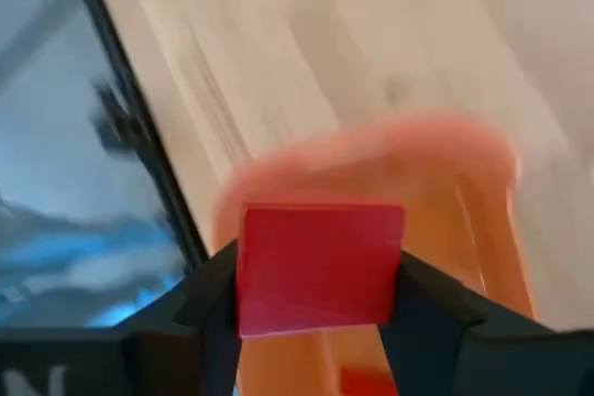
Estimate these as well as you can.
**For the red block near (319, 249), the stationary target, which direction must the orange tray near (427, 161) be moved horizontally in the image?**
Left.

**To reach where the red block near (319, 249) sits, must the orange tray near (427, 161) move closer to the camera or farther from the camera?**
Closer.

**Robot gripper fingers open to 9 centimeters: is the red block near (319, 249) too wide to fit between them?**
No.

